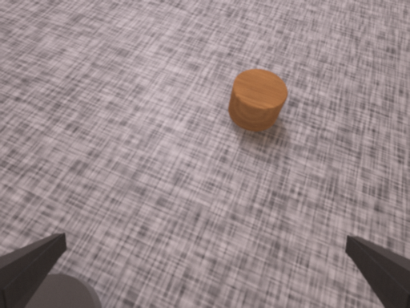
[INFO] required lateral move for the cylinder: right
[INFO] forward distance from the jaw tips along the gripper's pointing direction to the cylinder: 13.1 centimeters
